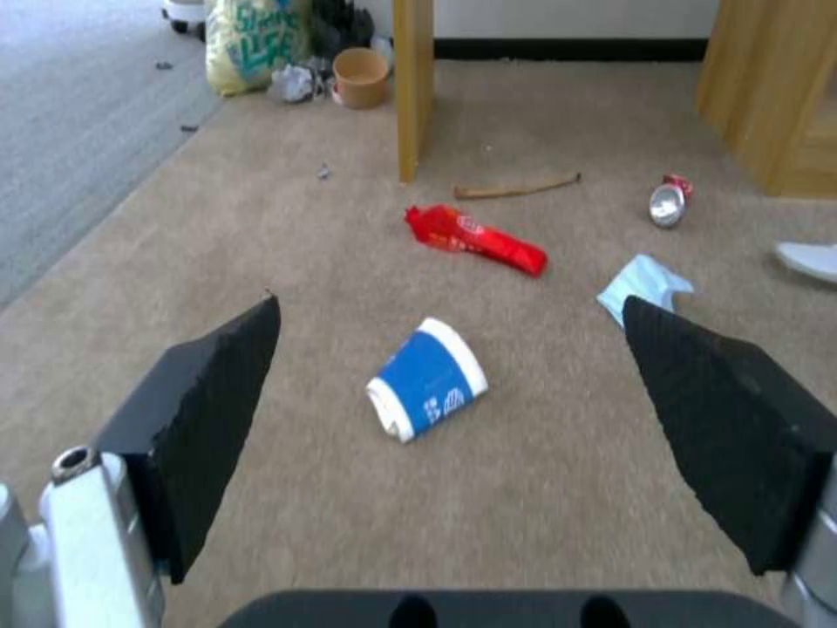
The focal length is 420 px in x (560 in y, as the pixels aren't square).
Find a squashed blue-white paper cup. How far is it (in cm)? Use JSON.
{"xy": [434, 376], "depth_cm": 49.0}
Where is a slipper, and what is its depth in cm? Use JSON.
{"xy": [815, 260], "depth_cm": 59.4}
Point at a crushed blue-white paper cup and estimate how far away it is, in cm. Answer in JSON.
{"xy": [646, 280], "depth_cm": 55.9}
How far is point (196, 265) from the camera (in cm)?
68.7
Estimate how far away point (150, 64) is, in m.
1.41
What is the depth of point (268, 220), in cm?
76.6
